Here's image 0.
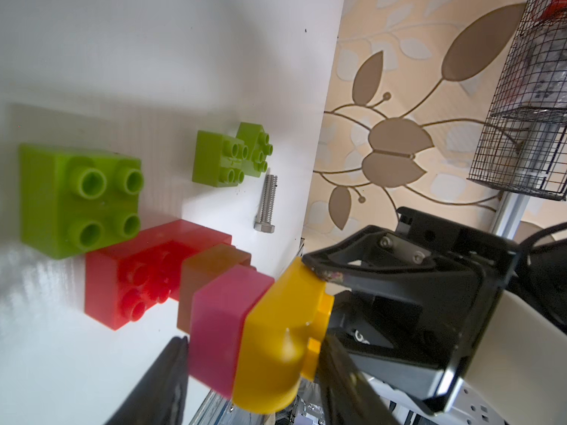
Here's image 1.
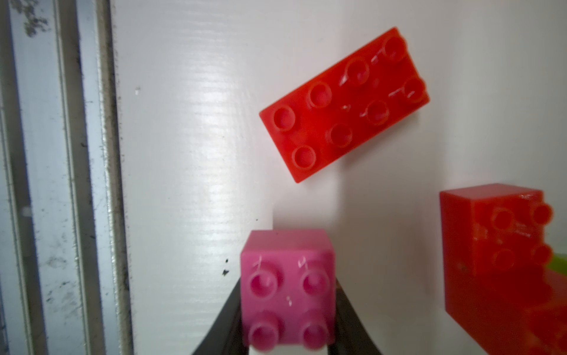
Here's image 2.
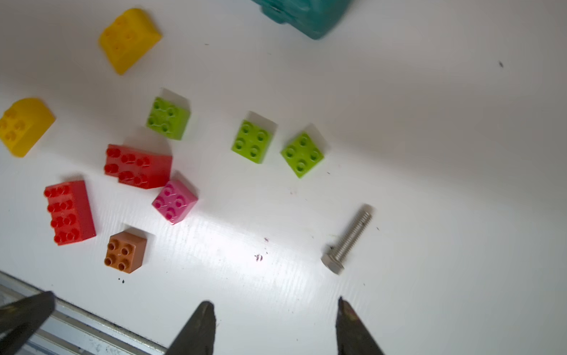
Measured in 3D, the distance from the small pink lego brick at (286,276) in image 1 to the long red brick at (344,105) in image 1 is 6.4 centimeters.
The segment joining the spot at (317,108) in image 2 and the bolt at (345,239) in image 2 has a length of 13.1 centimeters.
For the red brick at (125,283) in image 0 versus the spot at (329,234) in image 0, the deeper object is the spot at (329,234) in image 0.
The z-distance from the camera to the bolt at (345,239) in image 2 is 25.6 centimeters.
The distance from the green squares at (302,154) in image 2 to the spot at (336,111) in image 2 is 5.7 centimeters.
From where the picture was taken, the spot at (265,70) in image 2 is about 25.4 centimeters away.
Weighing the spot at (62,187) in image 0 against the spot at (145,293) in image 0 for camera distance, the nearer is the spot at (62,187) in image 0.
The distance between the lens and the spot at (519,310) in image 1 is 7.1 centimeters.
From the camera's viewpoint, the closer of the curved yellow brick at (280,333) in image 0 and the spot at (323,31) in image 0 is the curved yellow brick at (280,333) in image 0.
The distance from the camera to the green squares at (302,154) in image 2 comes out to 23.7 centimeters.
